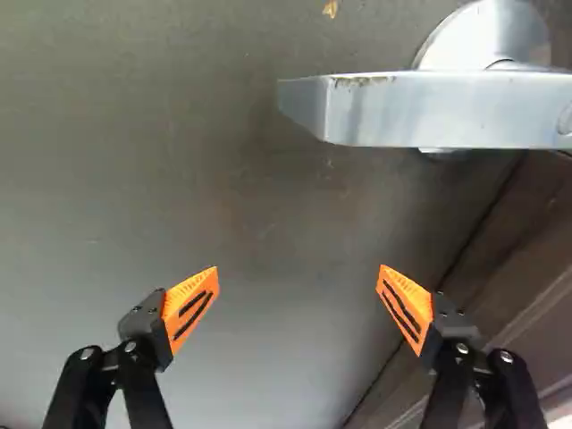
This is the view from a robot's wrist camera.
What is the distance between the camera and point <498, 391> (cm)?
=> Roughly 9.4 cm
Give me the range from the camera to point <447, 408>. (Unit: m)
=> Roughly 0.079 m
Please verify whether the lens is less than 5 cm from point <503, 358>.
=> No
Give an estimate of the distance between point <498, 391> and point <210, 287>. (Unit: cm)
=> Roughly 17.8 cm
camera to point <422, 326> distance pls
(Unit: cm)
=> Roughly 12.0 cm
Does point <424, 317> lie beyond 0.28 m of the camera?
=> No
